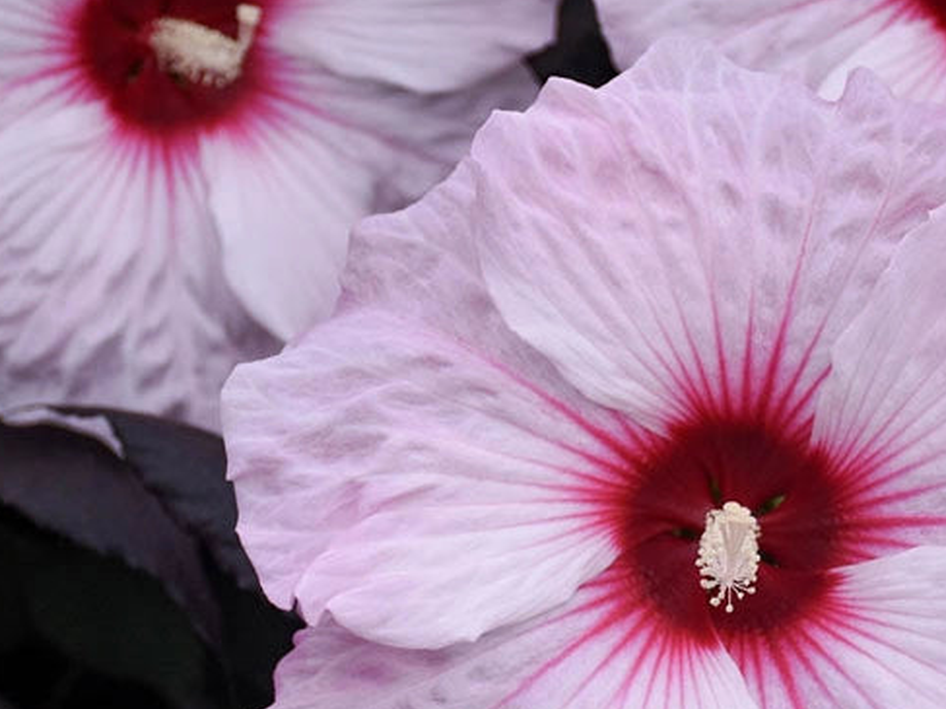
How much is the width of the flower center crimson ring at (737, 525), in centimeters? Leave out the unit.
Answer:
4.4
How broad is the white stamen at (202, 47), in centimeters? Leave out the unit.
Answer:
1.3
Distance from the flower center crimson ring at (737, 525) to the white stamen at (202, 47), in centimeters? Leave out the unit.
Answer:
17.2
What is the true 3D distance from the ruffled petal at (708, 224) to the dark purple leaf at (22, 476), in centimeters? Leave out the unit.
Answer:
16.0
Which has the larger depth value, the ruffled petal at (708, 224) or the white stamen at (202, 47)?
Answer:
white stamen
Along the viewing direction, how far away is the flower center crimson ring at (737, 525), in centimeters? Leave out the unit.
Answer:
57.2
